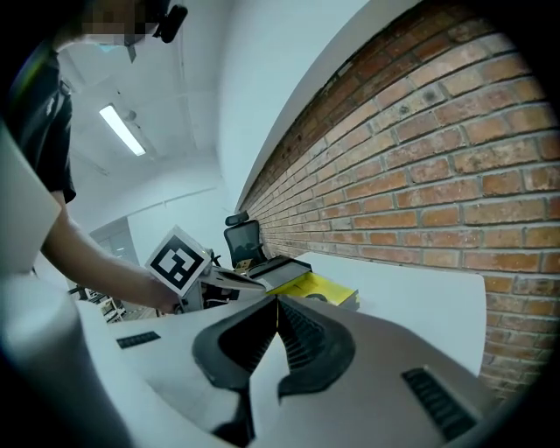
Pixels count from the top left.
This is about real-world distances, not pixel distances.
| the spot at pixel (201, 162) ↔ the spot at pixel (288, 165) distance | 2900 millimeters |
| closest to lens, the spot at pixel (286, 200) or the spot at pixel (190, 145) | the spot at pixel (286, 200) |
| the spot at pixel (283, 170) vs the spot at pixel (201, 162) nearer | the spot at pixel (283, 170) |
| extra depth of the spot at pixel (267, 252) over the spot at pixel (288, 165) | 995 millimeters |
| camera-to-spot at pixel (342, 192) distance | 487 millimeters |
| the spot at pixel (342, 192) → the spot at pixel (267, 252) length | 1412 millimeters |
